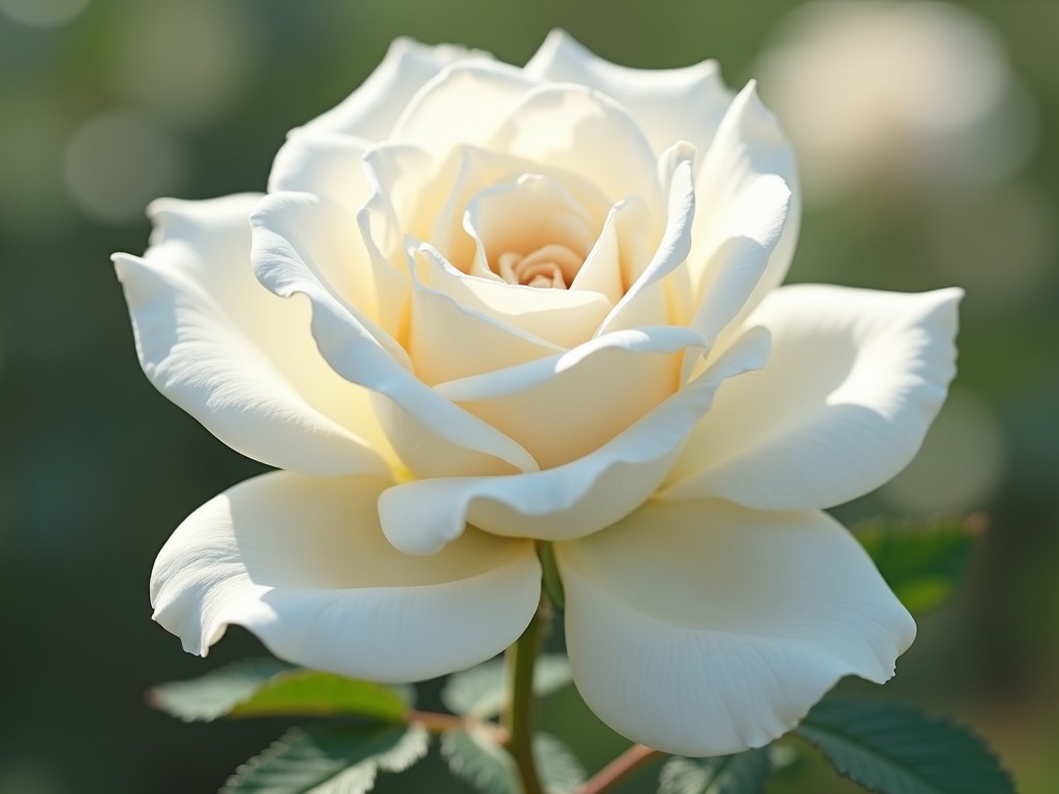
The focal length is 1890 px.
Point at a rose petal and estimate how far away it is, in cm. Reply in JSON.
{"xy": [570, 483], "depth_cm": 22.1}
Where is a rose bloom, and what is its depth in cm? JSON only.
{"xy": [540, 395], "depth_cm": 23.1}
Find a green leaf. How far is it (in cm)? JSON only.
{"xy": [278, 694], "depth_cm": 26.9}
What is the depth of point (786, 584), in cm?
23.7
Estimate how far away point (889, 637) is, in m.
0.228
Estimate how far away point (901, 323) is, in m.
0.255
